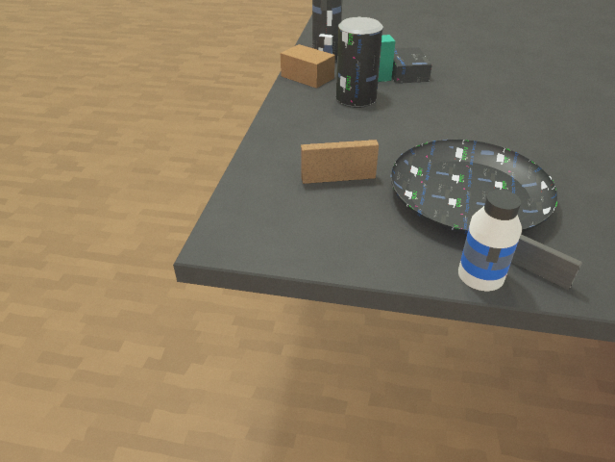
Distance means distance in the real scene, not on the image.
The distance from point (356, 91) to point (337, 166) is 20.5 cm.
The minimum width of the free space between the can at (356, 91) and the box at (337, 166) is 18.2 cm.
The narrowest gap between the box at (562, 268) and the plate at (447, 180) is 1.6 cm.
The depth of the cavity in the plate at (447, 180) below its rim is 1.9 cm.
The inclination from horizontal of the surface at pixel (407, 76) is 90°.
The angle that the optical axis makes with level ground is 40°.
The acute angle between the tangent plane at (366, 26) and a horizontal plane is 2°.
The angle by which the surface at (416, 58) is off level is 0°.
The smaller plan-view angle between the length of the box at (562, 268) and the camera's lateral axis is 42°.
